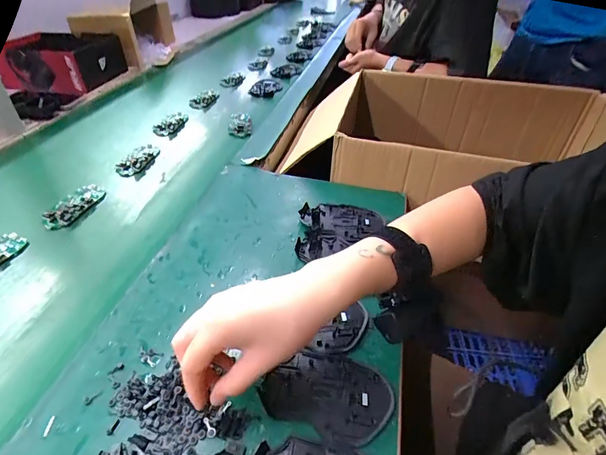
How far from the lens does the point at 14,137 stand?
651mm

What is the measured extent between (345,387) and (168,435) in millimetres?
153

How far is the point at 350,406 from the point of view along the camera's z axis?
0.313 m

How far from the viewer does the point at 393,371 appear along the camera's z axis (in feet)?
1.112

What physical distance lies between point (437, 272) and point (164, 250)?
319 mm

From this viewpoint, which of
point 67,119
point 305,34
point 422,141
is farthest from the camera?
point 305,34

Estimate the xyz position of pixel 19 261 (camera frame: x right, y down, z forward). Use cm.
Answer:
(-34.9, 4.2, 44.4)

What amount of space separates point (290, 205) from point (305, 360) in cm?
25.5

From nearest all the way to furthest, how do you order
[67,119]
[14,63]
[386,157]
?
[386,157] → [67,119] → [14,63]

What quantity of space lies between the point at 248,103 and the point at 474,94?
1.782 feet

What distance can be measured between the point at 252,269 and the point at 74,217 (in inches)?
10.58

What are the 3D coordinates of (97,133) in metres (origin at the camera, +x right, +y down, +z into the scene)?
(-0.412, -0.189, 0.725)

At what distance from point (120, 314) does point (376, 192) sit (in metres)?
0.383

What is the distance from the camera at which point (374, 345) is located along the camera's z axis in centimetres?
36.2

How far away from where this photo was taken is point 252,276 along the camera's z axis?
42.3 centimetres

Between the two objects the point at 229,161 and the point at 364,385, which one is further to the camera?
the point at 229,161

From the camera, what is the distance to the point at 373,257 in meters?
0.300

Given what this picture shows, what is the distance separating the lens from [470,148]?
0.957 meters

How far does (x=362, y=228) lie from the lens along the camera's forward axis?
1.646ft

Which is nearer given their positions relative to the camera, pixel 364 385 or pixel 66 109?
pixel 364 385

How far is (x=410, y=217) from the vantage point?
36.0 centimetres

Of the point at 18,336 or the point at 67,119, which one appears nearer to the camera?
the point at 18,336

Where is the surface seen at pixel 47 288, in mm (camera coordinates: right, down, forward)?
(-288, 69, 407)
